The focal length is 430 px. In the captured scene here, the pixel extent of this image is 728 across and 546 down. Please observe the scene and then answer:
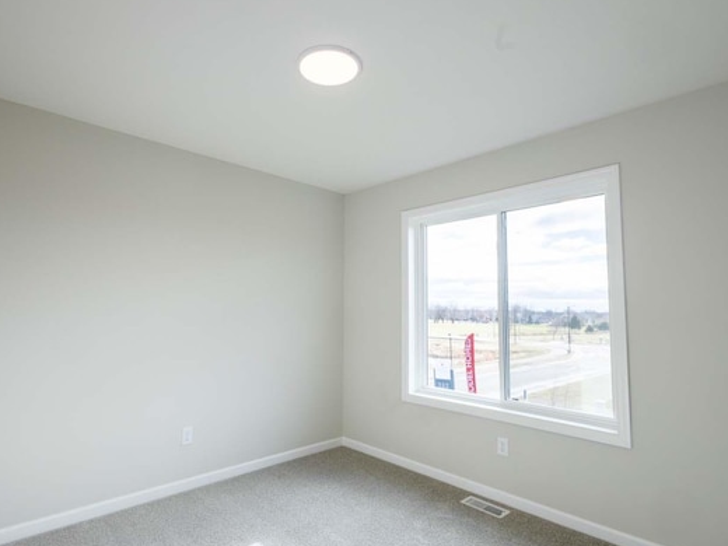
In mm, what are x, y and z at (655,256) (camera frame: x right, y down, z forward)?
(1625, -88, 2514)

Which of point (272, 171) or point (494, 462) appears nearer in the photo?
point (494, 462)

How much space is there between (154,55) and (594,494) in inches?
133

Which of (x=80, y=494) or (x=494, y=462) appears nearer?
(x=80, y=494)

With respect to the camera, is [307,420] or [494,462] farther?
[307,420]

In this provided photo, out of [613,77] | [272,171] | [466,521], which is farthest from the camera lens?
[272,171]

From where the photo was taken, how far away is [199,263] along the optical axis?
322cm

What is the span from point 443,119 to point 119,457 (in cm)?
301

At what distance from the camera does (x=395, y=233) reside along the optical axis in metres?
3.89

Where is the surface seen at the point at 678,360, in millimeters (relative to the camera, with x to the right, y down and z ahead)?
(1680, 472, 2409)

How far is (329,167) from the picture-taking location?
3582mm

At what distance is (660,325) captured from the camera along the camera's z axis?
248 centimetres

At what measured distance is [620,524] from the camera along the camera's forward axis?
2503mm

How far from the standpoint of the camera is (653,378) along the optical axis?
2.48 m

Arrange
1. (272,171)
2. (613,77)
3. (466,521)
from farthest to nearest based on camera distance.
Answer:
1. (272,171)
2. (466,521)
3. (613,77)

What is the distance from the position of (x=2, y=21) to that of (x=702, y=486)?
3.93m

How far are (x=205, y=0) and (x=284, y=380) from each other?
9.47 feet

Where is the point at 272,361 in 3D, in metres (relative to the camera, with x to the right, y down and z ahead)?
(-0.80, 0.77, 3.66)

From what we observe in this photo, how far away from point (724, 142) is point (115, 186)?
140 inches

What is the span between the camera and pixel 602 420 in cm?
270

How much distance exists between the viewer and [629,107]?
2.60 m

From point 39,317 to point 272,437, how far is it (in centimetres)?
198

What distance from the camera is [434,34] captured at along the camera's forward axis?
1.91 meters
